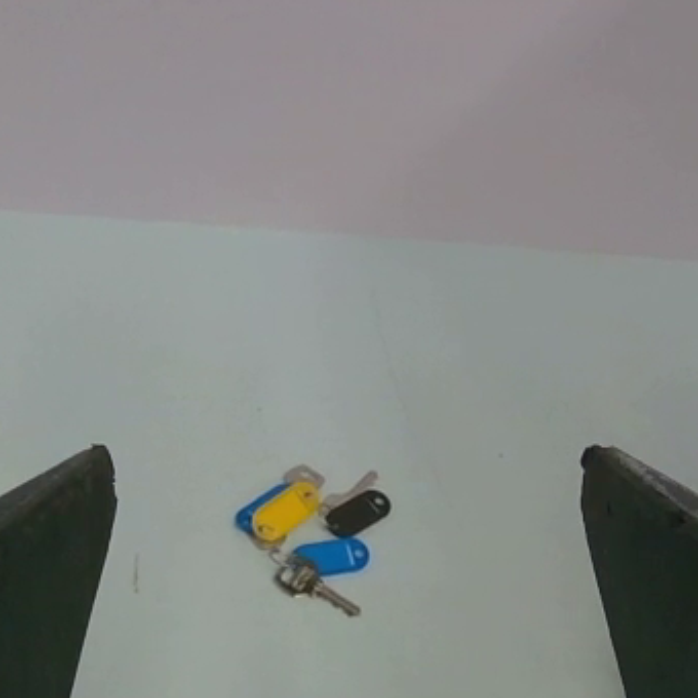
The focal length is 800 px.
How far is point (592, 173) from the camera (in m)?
0.757
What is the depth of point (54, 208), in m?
0.715
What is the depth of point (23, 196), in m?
0.704
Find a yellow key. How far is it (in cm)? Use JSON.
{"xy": [294, 506], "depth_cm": 50.0}
